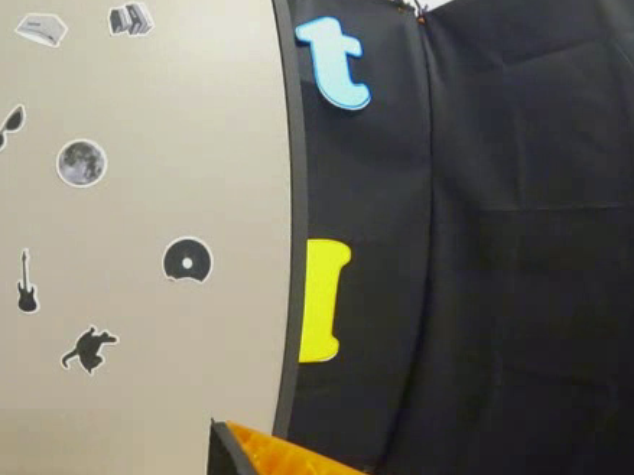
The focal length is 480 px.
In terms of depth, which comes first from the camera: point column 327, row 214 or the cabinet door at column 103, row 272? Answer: cabinet door at column 103, row 272
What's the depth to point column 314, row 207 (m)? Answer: 1.048
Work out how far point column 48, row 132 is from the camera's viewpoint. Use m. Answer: 0.358
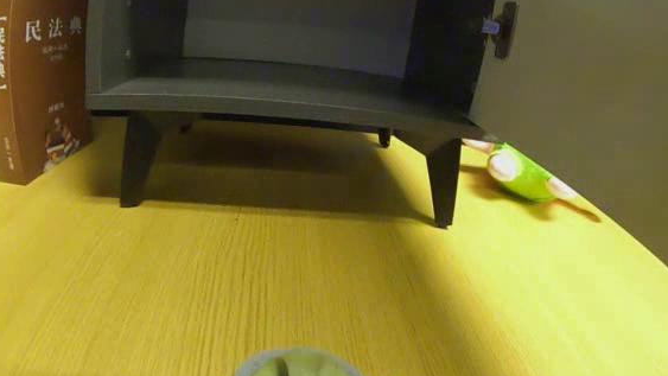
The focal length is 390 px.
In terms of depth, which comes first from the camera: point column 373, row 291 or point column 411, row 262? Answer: point column 373, row 291
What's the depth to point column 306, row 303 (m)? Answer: 0.260
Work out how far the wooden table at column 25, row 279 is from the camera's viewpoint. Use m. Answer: 0.216
